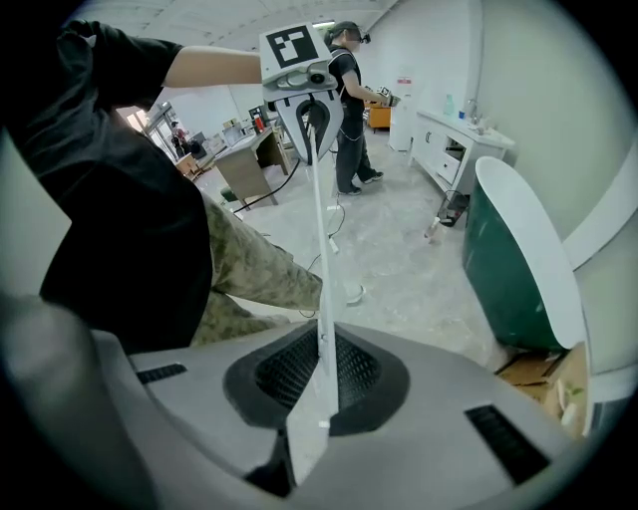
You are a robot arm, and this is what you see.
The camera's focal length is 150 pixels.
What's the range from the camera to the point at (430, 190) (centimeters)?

140.0 cm

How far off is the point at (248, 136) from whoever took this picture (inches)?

52.4 in

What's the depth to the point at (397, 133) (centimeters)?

176.9 cm

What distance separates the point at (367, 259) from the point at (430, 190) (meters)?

1.171 m

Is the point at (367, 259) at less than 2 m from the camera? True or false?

true

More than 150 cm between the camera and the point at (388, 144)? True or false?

true

